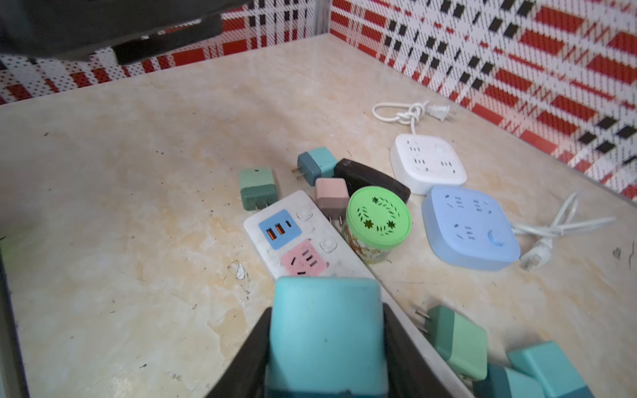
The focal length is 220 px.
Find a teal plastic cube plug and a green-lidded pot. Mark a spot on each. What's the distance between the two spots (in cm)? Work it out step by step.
Teal plastic cube plug: at (257, 184), depth ≈ 26.5 cm
Green-lidded pot: at (377, 227), depth ≈ 22.7 cm
Difference across the image ≈ 13.9 cm
Depth difference = 26.5 - 22.7 = 3.8 cm
Distance = √(difference across the image² + depth difference²) = √(13.9² + 3.8²) = 14.4 cm
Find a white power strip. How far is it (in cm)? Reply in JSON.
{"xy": [290, 223], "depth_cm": 23.8}
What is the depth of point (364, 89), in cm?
49.3
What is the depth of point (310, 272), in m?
0.210
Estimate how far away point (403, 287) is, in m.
0.244
